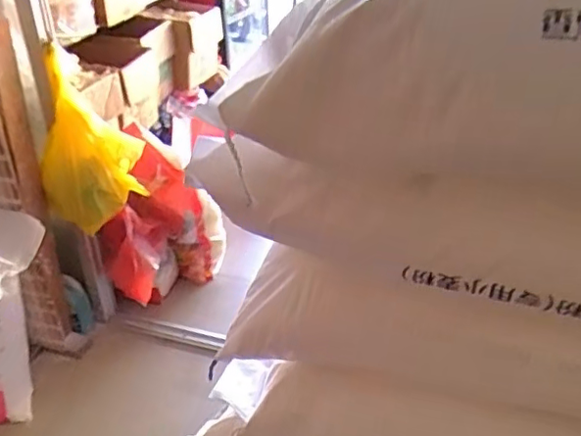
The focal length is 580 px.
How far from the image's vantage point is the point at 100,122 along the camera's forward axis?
1.70 meters

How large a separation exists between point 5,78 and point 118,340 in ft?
3.12

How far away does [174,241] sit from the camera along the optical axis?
200.8 centimetres

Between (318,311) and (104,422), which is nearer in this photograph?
(318,311)

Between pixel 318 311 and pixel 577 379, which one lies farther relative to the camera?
pixel 318 311

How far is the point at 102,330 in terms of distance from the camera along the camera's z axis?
198.2cm

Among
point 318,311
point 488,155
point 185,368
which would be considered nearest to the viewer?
point 488,155

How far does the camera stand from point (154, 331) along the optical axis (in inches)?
78.00

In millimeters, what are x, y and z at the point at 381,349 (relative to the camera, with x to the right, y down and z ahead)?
(82, 119, 529)

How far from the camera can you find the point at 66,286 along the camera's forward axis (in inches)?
70.65

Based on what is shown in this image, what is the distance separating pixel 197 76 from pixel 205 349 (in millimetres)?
1274

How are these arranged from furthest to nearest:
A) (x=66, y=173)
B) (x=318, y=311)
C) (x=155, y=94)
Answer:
(x=155, y=94)
(x=66, y=173)
(x=318, y=311)

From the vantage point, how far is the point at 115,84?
198.0cm

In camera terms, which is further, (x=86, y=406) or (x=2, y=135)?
(x=86, y=406)

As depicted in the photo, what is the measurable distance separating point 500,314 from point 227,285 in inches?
67.20

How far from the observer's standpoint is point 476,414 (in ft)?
1.71

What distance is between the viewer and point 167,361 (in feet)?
6.20

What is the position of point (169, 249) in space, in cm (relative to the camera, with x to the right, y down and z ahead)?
(-43.0, 11.1, 203.7)

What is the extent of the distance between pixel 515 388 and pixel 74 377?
169.0cm

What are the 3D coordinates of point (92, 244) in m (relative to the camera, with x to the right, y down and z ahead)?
(-0.636, 0.085, 1.838)

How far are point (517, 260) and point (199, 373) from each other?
1542 mm

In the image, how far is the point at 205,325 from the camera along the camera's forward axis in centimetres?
197.3

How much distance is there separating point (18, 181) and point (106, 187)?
253mm
